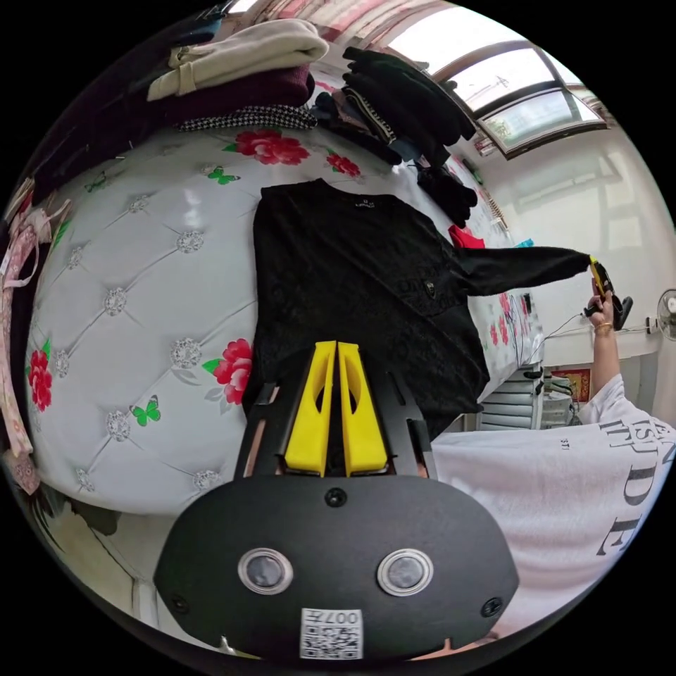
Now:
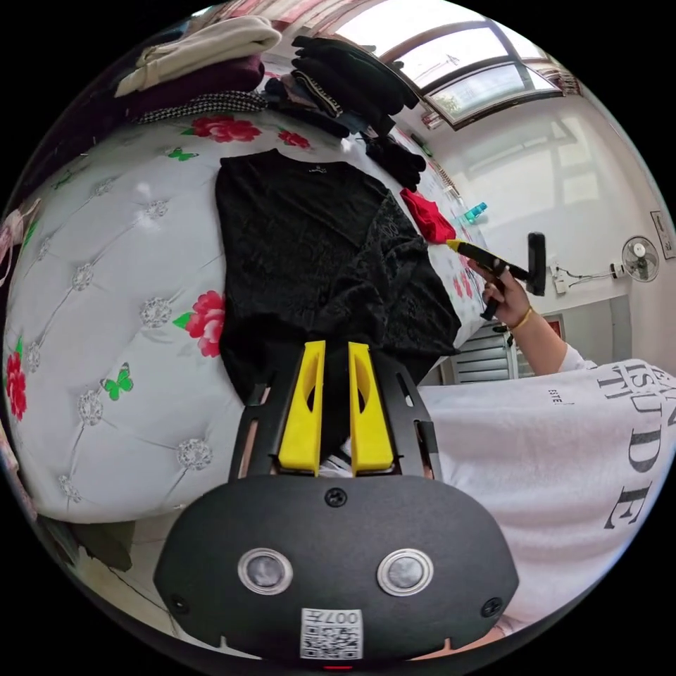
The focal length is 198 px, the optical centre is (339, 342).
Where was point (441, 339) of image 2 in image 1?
[465, 395]
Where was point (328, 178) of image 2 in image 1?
[375, 214]
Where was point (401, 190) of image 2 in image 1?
[450, 226]
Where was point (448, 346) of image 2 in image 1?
[471, 402]
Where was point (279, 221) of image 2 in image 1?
[318, 266]
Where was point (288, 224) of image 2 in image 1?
[326, 271]
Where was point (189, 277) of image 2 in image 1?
[221, 322]
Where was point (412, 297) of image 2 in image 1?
[444, 352]
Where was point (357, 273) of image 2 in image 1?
[391, 326]
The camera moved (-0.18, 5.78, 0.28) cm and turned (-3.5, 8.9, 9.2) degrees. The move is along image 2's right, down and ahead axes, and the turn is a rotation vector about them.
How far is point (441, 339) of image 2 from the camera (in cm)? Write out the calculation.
Same point in image 1: (465, 395)
Lens distortion: too large to triangulate
Estimated depth ≈ 40.0 cm
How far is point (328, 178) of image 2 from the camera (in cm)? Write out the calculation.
Same point in image 1: (375, 214)
Lens distortion: too large to triangulate
Estimated depth ≈ 30.7 cm
